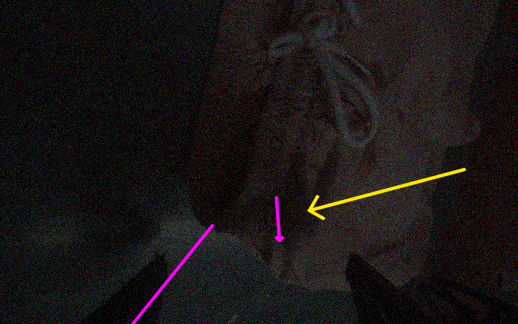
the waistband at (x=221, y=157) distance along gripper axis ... 5 centimeters.
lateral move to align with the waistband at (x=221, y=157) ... Left by 2 centimeters.
